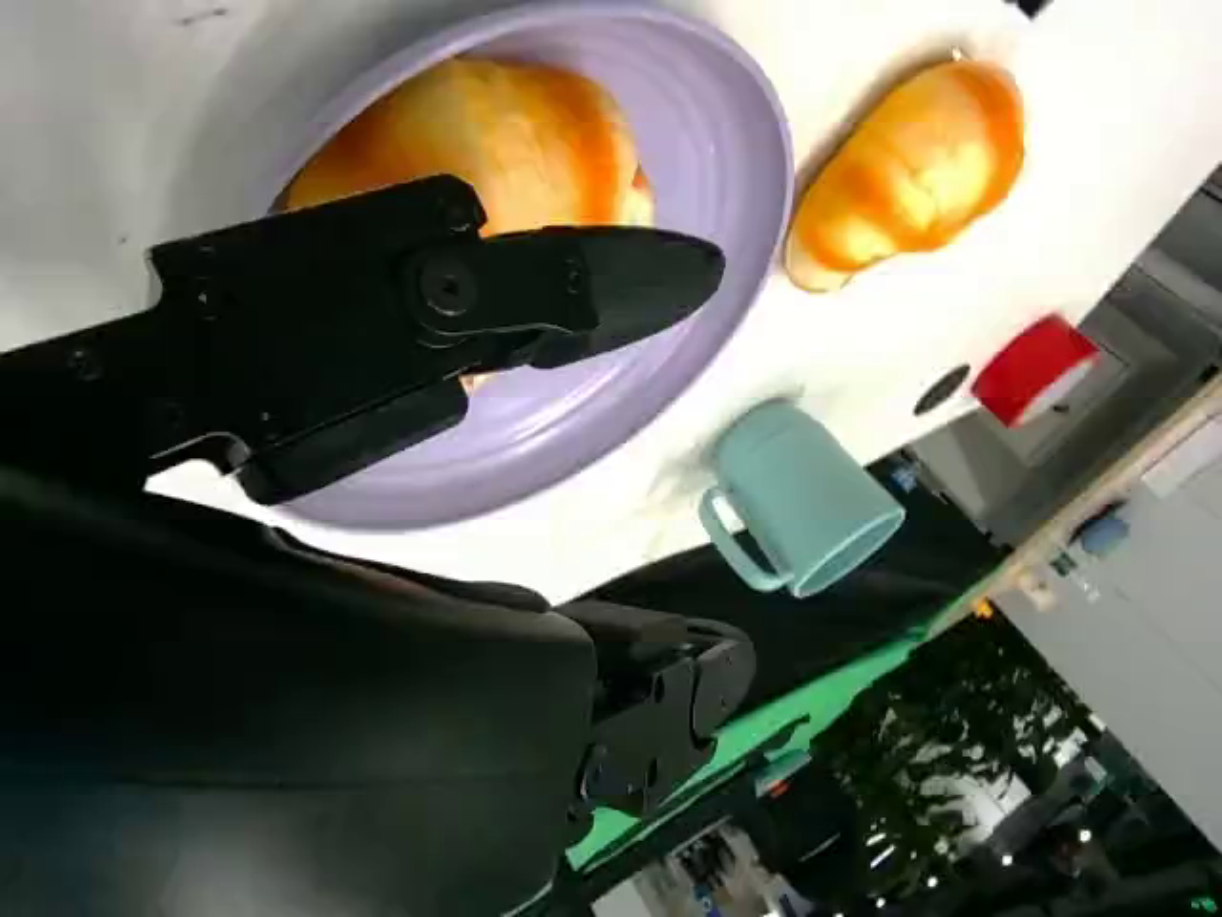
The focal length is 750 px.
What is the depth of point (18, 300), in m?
0.168
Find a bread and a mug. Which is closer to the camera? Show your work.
Bread: at (930, 161), depth ≈ 27.1 cm
Mug: at (816, 514), depth ≈ 40.8 cm
Depths: 27.1 < 40.8
Closer: bread
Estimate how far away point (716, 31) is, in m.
0.182
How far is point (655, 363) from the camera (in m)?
0.311
